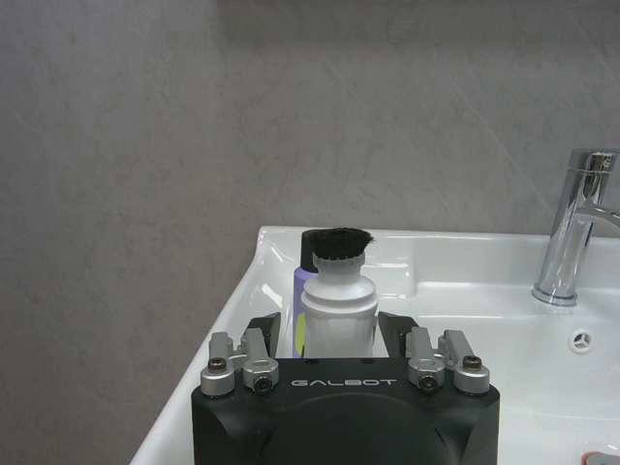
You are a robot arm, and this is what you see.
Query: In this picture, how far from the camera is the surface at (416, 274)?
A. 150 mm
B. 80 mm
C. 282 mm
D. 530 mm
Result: D
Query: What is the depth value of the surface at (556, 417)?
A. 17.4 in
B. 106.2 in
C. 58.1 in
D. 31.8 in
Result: A
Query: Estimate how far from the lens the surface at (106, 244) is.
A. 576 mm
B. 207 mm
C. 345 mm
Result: A
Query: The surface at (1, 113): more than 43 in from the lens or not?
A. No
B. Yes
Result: A
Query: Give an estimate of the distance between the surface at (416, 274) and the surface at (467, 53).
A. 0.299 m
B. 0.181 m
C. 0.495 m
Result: A
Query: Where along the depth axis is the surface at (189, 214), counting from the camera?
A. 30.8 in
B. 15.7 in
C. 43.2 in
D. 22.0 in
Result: D
